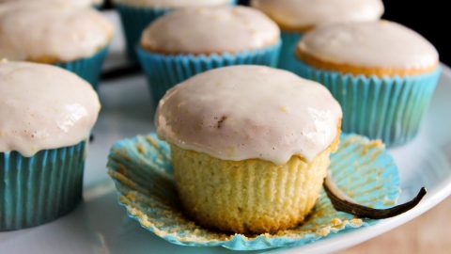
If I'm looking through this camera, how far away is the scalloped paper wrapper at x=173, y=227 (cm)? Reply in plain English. Relative to the camera, the scalloped paper wrapper at x=173, y=227 sits at a depth of 34.2 centimetres.
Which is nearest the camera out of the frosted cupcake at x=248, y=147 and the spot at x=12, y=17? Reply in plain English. Comparing the frosted cupcake at x=248, y=147 with the spot at x=12, y=17, the nearer to the camera is the frosted cupcake at x=248, y=147.
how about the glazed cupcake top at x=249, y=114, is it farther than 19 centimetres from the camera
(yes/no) Yes.
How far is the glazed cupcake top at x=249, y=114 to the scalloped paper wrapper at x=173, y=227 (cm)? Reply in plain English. The scalloped paper wrapper at x=173, y=227 lies at a distance from the glazed cupcake top at x=249, y=114 of about 5.1 centimetres.
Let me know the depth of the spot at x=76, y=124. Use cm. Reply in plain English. The range from the camera to the spot at x=76, y=124 is 35.1 centimetres.
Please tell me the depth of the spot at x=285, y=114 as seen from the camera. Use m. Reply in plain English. The distance from the camera to the spot at x=285, y=114 is 0.335 metres.
